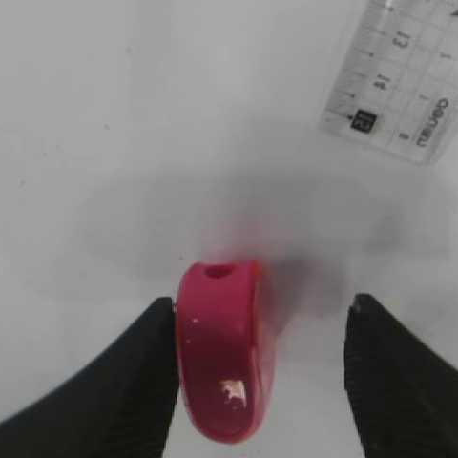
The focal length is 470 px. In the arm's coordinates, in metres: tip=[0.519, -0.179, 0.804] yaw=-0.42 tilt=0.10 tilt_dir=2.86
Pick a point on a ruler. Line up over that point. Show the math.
Ruler: pixel (420, 57)
Spot straight below the gripper: (259, 309)
Error right in the image ≈ 0.035 m
Error up in the image ≈ 0.061 m
Image right, in the arm's axes = (cos(yaw), sin(yaw)) = (cos(-0.42), sin(-0.42)) = (0.913, -0.408)
Image up, in the arm's axes = (-sin(yaw), cos(yaw)) = (0.408, 0.913)
Move = error right * image right + error up * image up = 0.035 * (0.913, -0.408) + 0.061 * (0.408, 0.913) = (0.057, 0.041) m
New position = tip + move = (0.519, -0.179) + (0.057, 0.041) = (0.576, -0.138) m
Distance to move = sqrt(0.057^2 + 0.041^2) = 0.070 m
Lined up already (within 0.02 m)? 0.070 >= 0.02, so no
